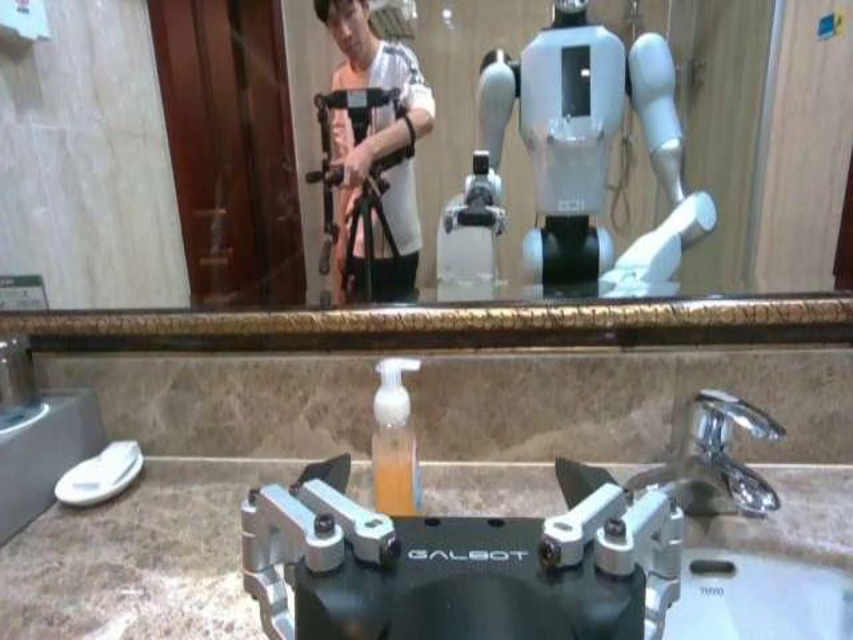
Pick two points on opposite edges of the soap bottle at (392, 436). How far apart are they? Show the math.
True size ≈ 4.8 cm
Edges: (372, 436), (414, 436)
Apparent size = 414 - 372 = 42 px
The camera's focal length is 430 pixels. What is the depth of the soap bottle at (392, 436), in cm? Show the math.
Distance = focal length · true size / apparent size = 430 · 4.8 / 42 = 49.1 cm
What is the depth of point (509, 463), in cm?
59.4
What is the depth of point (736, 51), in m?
2.052
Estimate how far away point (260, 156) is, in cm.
188.5
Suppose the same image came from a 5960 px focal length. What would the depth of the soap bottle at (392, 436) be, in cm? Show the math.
Distance = focal length · true size / apparent size = 5960 · 4.8 / 42 = 681.1 cm
